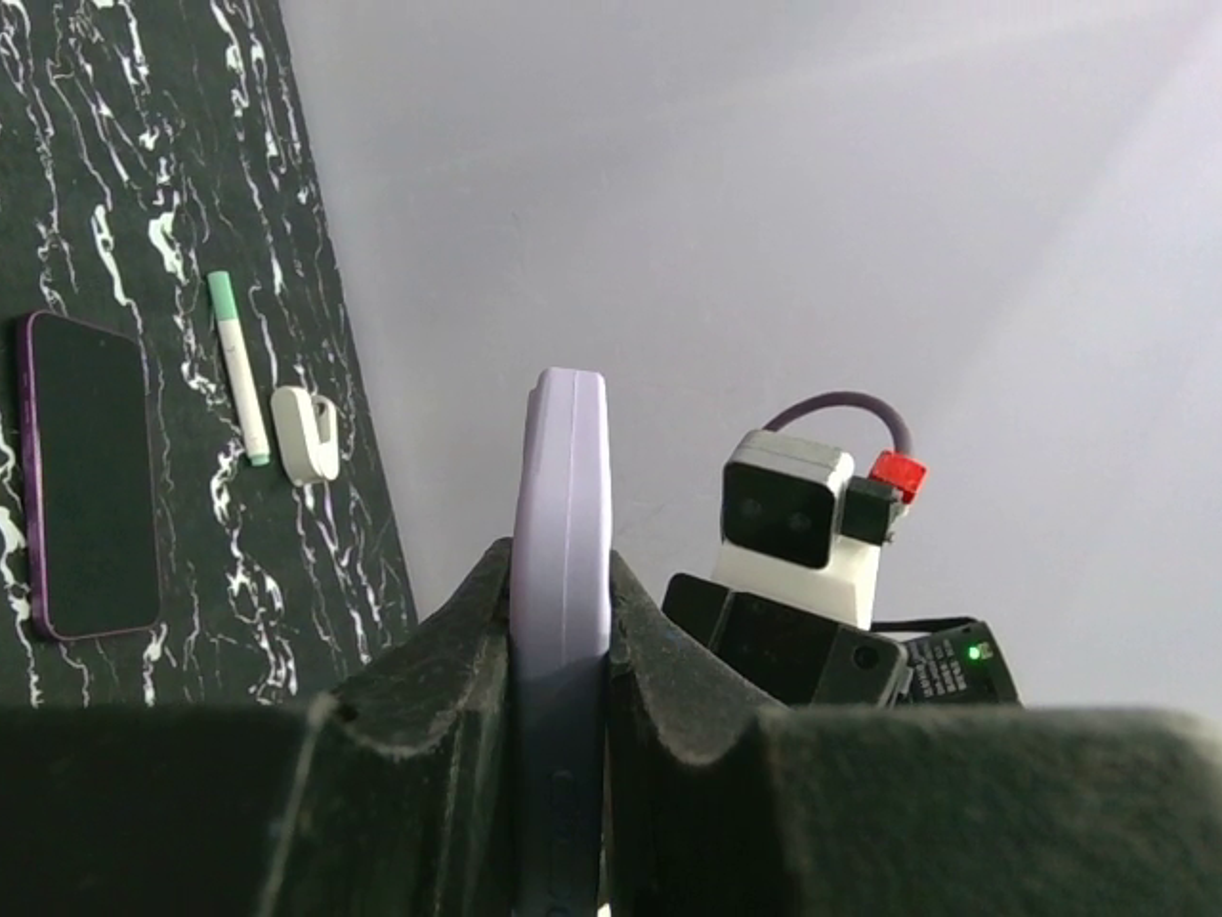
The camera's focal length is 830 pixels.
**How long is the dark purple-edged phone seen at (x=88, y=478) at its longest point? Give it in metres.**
0.145m

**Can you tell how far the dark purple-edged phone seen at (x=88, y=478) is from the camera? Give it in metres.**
0.374m

